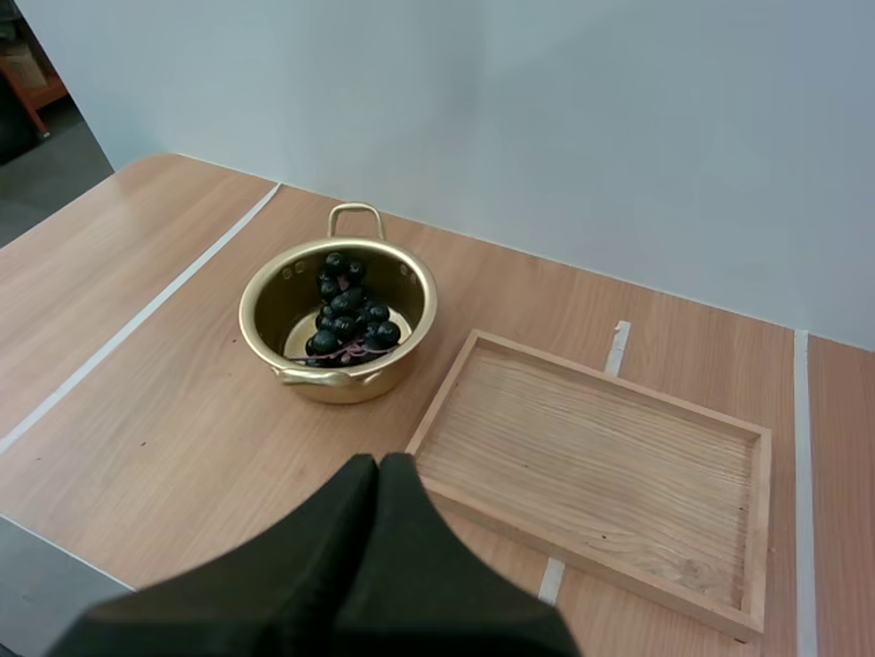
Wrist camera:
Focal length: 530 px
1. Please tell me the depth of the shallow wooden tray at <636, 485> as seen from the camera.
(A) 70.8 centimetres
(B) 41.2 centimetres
B
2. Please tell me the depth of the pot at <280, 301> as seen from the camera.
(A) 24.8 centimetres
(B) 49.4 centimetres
B
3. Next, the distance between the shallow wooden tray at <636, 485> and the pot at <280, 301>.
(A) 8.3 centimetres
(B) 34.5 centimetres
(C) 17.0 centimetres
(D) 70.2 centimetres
B
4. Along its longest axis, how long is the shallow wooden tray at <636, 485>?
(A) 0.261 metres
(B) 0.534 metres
A
